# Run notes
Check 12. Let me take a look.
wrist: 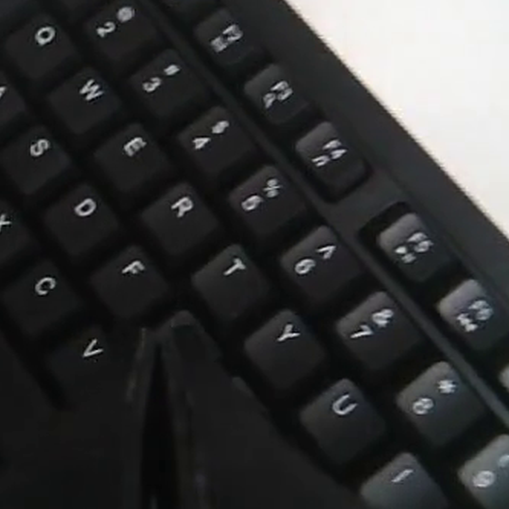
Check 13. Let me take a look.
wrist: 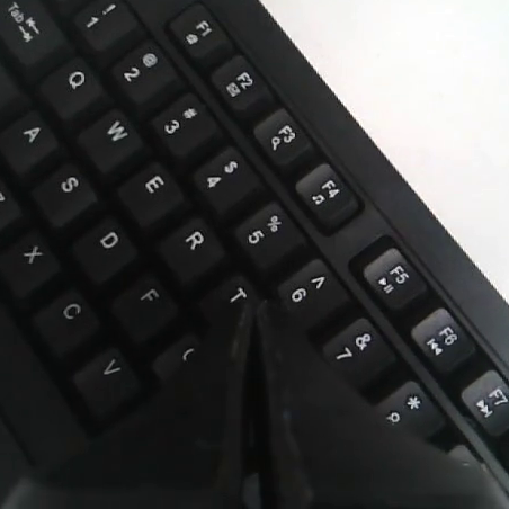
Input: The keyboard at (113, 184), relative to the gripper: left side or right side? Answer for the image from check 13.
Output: The answer is left.
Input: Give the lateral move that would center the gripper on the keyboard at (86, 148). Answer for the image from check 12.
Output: Close to 1.5 centimeters left.
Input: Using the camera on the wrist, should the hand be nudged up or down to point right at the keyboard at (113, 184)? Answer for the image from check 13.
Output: That's a move up.
